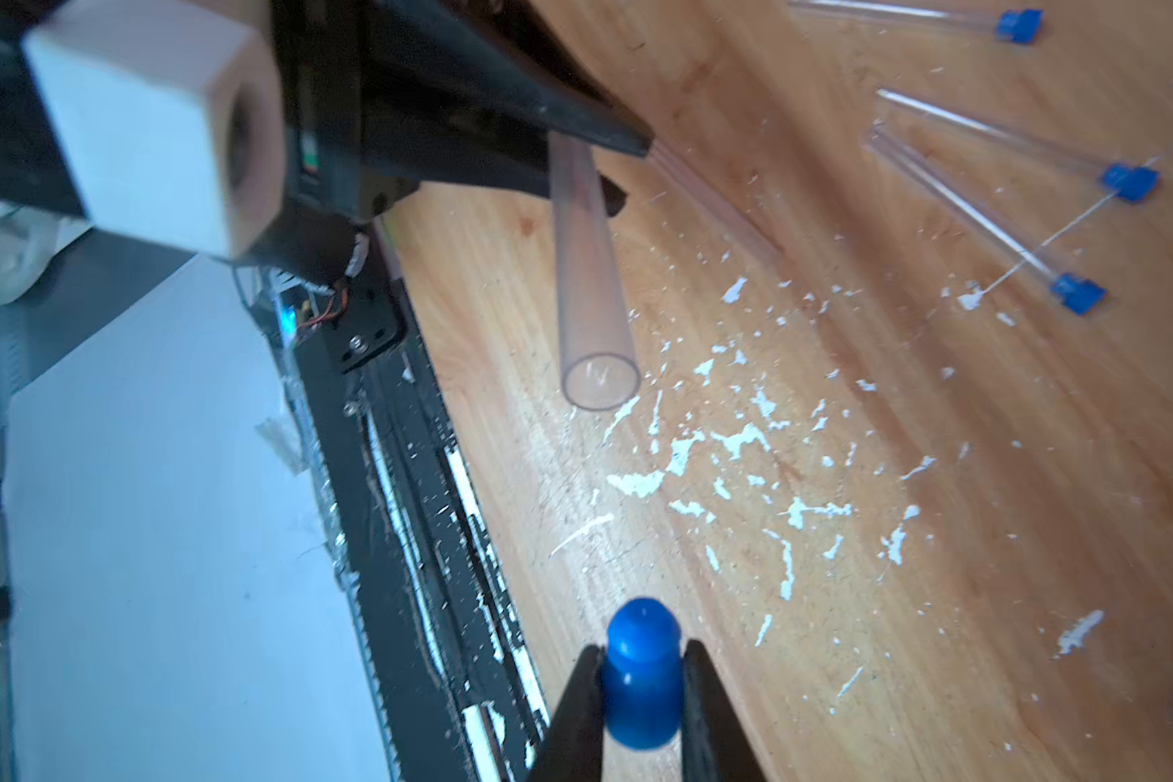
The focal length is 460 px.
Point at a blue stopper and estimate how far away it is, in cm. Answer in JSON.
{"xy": [641, 672], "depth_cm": 8.2}
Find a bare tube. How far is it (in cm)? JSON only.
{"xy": [712, 201], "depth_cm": 33.3}
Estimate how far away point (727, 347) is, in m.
0.31
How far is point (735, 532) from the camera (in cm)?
29.0
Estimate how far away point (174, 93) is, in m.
0.07
